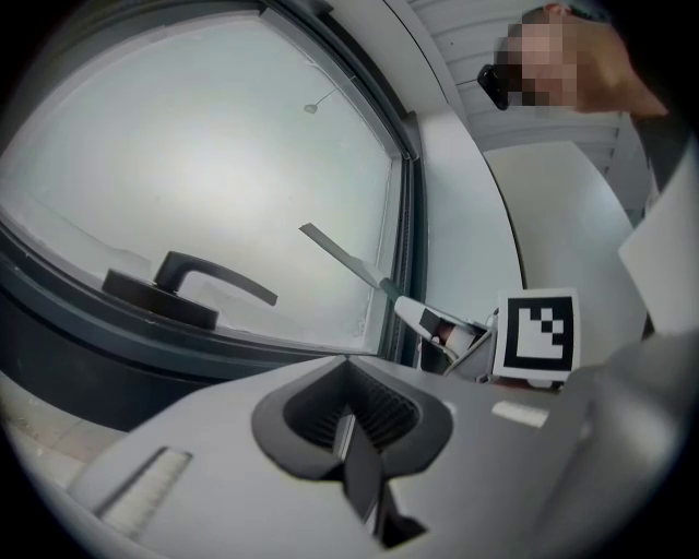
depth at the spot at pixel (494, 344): 90 mm
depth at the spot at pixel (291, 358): 173 mm
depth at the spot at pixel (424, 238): 440 mm
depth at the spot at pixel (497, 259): 322 mm
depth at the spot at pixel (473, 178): 425 mm
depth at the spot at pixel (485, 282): 328 mm
